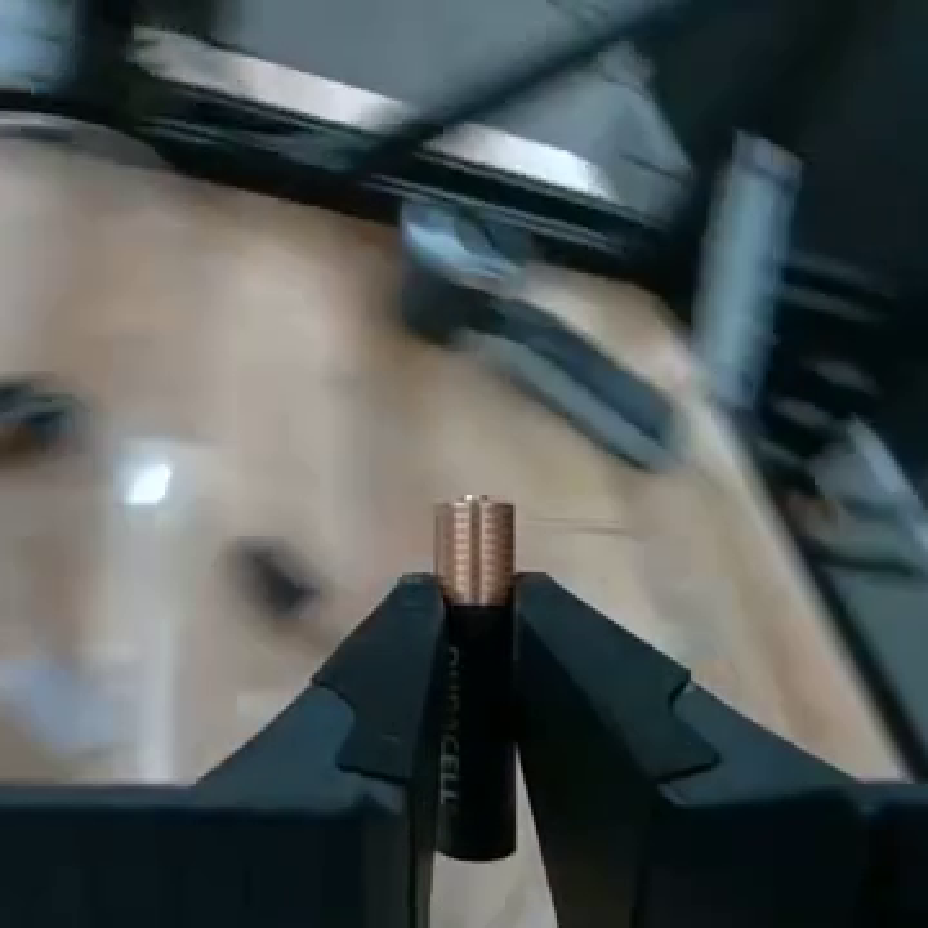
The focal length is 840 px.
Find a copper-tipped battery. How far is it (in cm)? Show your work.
Pixel: (473, 519)
Endpoints: (475, 498), (475, 859)
Size in the image = 859 - 498 = 361 px
Actual size ~ 4.2 cm
Depth = focal length * actual size / size in the image = 840 * 4.2 / 361 = 9.8 cm
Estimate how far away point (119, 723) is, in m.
0.251
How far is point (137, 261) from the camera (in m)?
0.405
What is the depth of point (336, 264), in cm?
46.3
